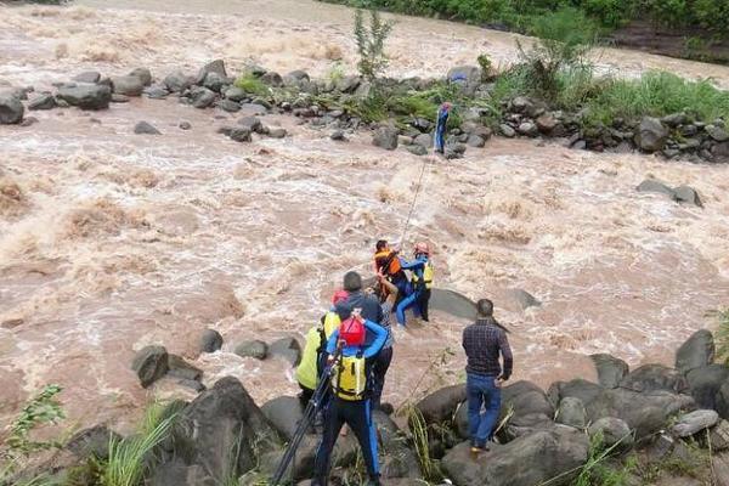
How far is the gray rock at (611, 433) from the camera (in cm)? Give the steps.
Endpoints: (588, 431), (633, 431)
True size: about 35.4 cm
Apparent size = 633 - 588 = 45 px
Focal length: about 730 px
Depth = focal length * true size / apparent size = 730 * 35.4 / 45 = 574.3 cm
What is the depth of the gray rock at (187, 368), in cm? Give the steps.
Endpoints: (168, 363), (203, 375)
True size: about 38.2 cm
Apparent size = sqrt((203 - 168)^2 + (375 - 363)^2) = 37 px
Depth = focal length * true size / apparent size = 730 * 38.2 / 37 = 753.7 cm
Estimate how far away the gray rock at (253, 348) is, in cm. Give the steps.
Endpoints: (235, 347), (269, 353)
True size: about 37.1 cm
Apparent size = sqrt((269 - 235)^2 + (353 - 347)^2) = 35 px
Depth = focal length * true size / apparent size = 730 * 37.1 / 35 = 773.8 cm
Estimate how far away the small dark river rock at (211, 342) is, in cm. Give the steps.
Endpoints: (211, 328), (211, 352)
True size: about 26.9 cm
Apparent size = 352 - 328 = 24 px
Depth = focal length * true size / apparent size = 730 * 26.9 / 24 = 818.2 cm
